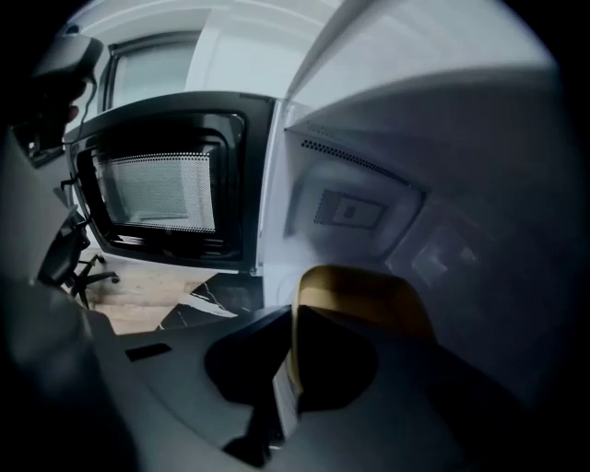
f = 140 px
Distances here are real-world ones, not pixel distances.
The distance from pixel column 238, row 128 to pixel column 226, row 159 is 3.5 cm.
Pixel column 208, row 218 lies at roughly 17.5 cm from the camera.
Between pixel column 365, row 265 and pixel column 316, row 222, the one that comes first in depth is pixel column 316, row 222.
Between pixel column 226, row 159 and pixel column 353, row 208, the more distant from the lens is pixel column 353, row 208.
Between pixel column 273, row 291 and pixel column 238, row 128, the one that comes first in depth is pixel column 238, row 128.
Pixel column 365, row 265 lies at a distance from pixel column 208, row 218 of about 28.1 cm.
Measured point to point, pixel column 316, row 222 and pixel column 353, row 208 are 6.1 cm apart.
